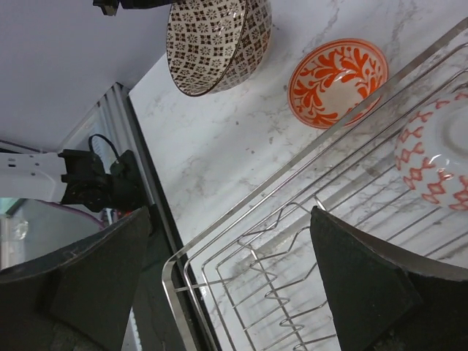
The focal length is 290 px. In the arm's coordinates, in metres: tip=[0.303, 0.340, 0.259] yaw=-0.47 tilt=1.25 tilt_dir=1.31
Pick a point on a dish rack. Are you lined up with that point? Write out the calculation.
Dish rack: pixel (259, 287)
Going straight down, the gripper lands at: (336, 246)
Error right in the image ~ -0.109 m
Error up in the image ~ -0.049 m
Image right, in the arm's axes = (cos(yaw), sin(yaw)) = (cos(-0.47), sin(-0.47)) = (0.892, -0.453)
Image up, in the arm's axes = (-sin(yaw), cos(yaw)) = (0.453, 0.892)
Move = error right * image right + error up * image up = -0.109 * (0.892, -0.453) + (-0.049) * (0.453, 0.892) = (-0.119, 0.006) m
Goal = tip + move = (0.303, 0.340) + (-0.119, 0.006) = (0.184, 0.346) m
Length of the move = sqrt((-0.119)**2 + 0.006**2) = 0.119 m
Lined up (within 0.02 m)? 0.119 >= 0.02, so no
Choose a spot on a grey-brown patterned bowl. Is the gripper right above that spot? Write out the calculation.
Grey-brown patterned bowl: pixel (218, 38)
Going straight down, the gripper lands at: (336, 246)
Error right in the image ~ -0.050 m
Error up in the image ~ 0.190 m
Image right, in the arm's axes = (cos(yaw), sin(yaw)) = (cos(-0.47), sin(-0.47)) = (0.892, -0.453)
Image up, in the arm's axes = (-sin(yaw), cos(yaw)) = (0.453, 0.892)
Move = error right * image right + error up * image up = -0.050 * (0.892, -0.453) + 0.190 * (0.453, 0.892) = (0.041, 0.192) m
Goal = tip + move = (0.303, 0.340) + (0.041, 0.192) = (0.344, 0.532) m
Length of the move = sqrt(0.041**2 + 0.192**2) = 0.196 m
Lined up (within 0.02 m)? 0.196 >= 0.02, so no
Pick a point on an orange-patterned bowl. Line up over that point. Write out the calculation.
Orange-patterned bowl: pixel (345, 69)
Going straight down, the gripper lands at: (336, 246)
Error right in the image ~ 0.044 m
Error up in the image ~ 0.218 m
Image right, in the arm's axes = (cos(yaw), sin(yaw)) = (cos(-0.47), sin(-0.47)) = (0.892, -0.453)
Image up, in the arm's axes = (-sin(yaw), cos(yaw)) = (0.453, 0.892)
Move = error right * image right + error up * image up = 0.044 * (0.892, -0.453) + 0.218 * (0.453, 0.892) = (0.138, 0.175) m
Goal = tip + move = (0.303, 0.340) + (0.138, 0.175) = (0.441, 0.515) m
Length of the move = sqrt(0.138**2 + 0.175**2) = 0.223 m
Lined up to begin with (within 0.02 m)? 0.223 >= 0.02, so no
